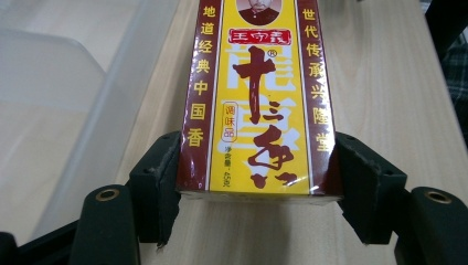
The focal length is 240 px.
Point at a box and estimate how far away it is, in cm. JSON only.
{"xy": [258, 154], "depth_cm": 8.5}
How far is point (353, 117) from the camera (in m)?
0.154
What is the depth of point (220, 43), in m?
0.105
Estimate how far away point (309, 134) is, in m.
0.087
